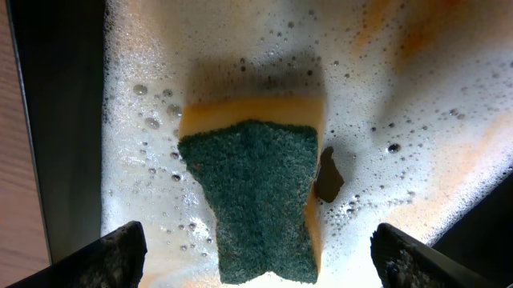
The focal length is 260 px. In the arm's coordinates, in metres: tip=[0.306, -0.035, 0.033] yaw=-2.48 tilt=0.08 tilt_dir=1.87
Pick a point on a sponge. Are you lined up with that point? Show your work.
Sponge: at (250, 139)
Spot straight below the gripper: (256, 215)
Offset right in the image ≈ -0.003 m
Offset up in the image ≈ 0.034 m
Image right, in the arm's axes = (cos(yaw), sin(yaw)) = (cos(-2.48), sin(-2.48)) = (-0.789, -0.614)
Image up, in the arm's axes = (-sin(yaw), cos(yaw)) = (0.614, -0.789)
Move = offset right × image right + offset up × image up = -0.003 × (-0.789, -0.614) + 0.034 × (0.614, -0.789) = (0.023, -0.025) m
Target = tip + move = (0.306, -0.035) + (0.023, -0.025) = (0.329, -0.060) m
Length of the move = √(0.023² + (-0.025)²) = 0.034 m
Lined up (within 0.02 m)? 0.034 ≥ 0.02, so no
